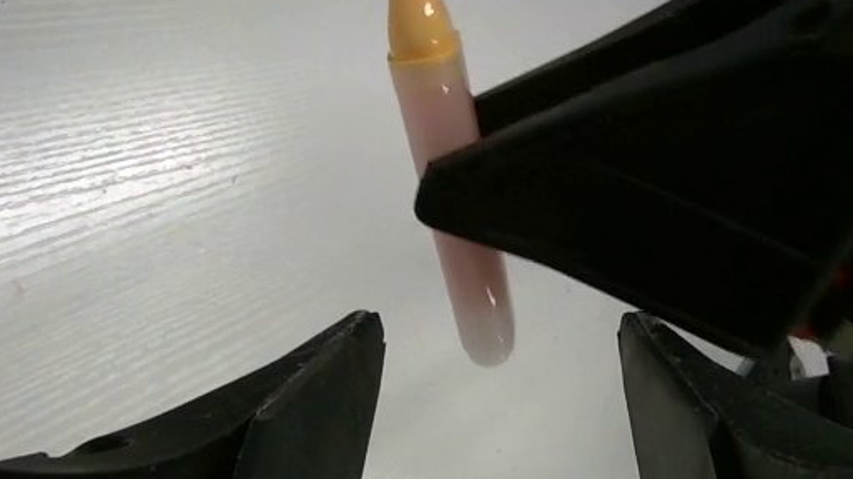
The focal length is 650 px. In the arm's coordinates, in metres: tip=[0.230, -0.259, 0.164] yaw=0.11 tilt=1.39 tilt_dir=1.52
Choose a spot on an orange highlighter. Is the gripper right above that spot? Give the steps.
Orange highlighter: pixel (426, 60)
Spot straight below the gripper: (499, 323)
Offset right in the picture ≈ -0.041 m
Offset up in the picture ≈ 0.035 m
Picture right, in the arm's axes = (cos(yaw), sin(yaw)) = (cos(0.11), sin(0.11)) = (0.994, 0.110)
Picture up, in the arm's axes = (-sin(yaw), cos(yaw)) = (-0.110, 0.994)
Move = offset right × picture right + offset up × picture up = -0.041 × (0.994, 0.110) + 0.035 × (-0.110, 0.994) = (-0.045, 0.030) m
Goal = tip + move = (0.230, -0.259) + (-0.045, 0.030) = (0.185, -0.229) m
Length of the move = √((-0.045)² + 0.030²) = 0.054 m
Lined up (within 0.02 m)? 0.054 ≥ 0.02, so no
